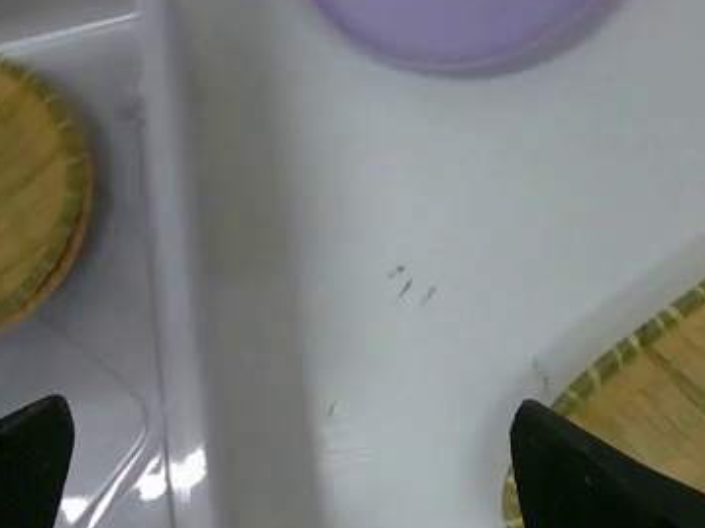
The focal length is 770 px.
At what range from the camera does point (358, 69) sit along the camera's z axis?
0.475 meters

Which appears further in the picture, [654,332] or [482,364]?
[482,364]

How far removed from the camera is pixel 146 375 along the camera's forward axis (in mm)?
456

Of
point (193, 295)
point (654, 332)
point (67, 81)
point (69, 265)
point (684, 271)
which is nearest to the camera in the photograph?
point (193, 295)

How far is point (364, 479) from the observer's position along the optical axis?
42.9 cm

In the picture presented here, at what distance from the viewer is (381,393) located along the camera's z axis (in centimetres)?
43.6

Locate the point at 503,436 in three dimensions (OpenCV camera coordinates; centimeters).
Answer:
(8.3, 9.5, 42.1)

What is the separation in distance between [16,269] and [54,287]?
2.5 centimetres

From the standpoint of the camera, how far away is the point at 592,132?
17.49 inches

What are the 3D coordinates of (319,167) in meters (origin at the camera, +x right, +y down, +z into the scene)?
(-0.020, -0.057, 0.468)

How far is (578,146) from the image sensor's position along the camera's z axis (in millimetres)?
444

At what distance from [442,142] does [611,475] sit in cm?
36.9

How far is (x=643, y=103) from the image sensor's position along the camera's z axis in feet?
1.452

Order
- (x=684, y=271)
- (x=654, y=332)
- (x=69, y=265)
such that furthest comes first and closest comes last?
(x=69, y=265) → (x=684, y=271) → (x=654, y=332)

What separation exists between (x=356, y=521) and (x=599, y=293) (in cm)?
18.4

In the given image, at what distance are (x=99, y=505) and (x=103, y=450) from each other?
0.033m

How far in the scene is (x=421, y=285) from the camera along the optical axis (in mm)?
444

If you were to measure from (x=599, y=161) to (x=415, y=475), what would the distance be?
203 millimetres

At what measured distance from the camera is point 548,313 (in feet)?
1.409

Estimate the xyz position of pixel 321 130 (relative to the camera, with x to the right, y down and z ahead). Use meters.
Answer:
(-0.019, -0.080, 0.472)

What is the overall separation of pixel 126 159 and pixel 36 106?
61 mm

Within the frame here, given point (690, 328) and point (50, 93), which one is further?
point (50, 93)
